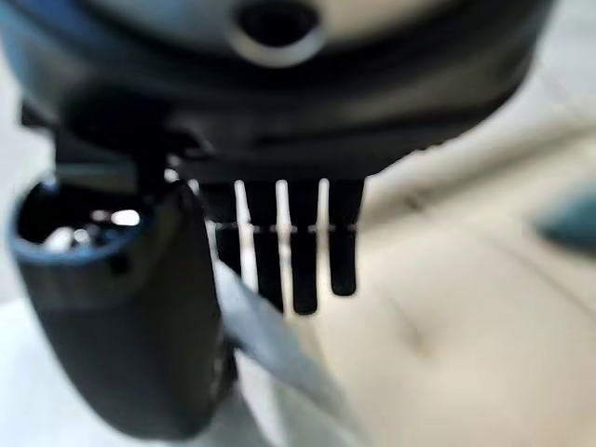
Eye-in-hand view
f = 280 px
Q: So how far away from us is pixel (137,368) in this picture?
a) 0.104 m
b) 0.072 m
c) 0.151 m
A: b)
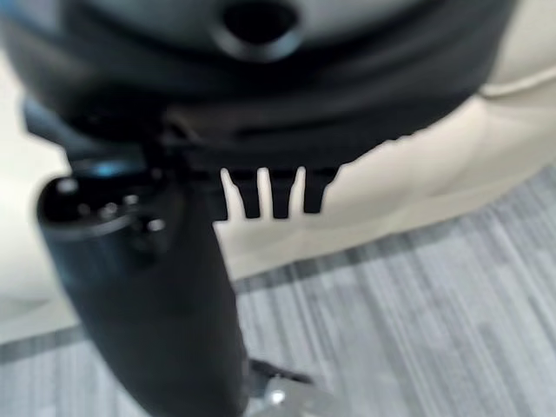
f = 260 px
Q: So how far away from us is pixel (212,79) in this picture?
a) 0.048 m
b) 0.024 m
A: a)
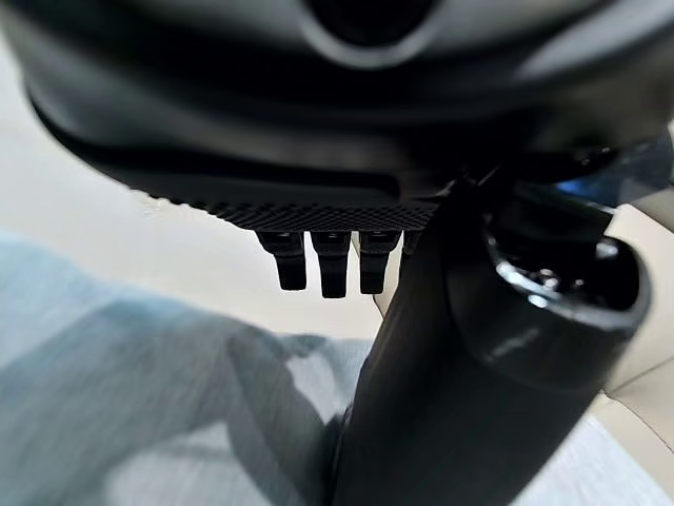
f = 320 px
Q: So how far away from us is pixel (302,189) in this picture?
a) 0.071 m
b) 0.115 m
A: a)
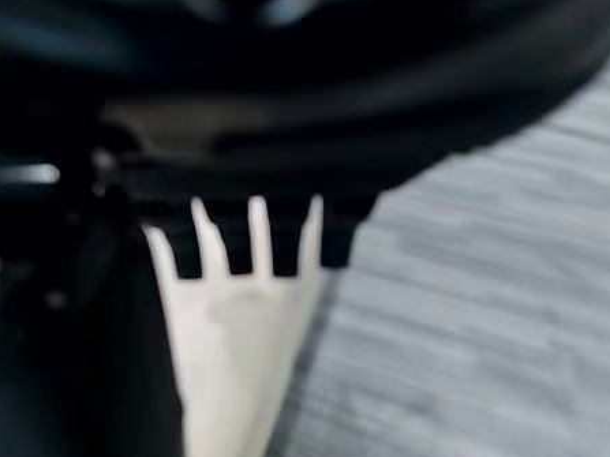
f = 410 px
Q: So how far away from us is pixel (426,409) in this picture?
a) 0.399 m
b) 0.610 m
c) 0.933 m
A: b)
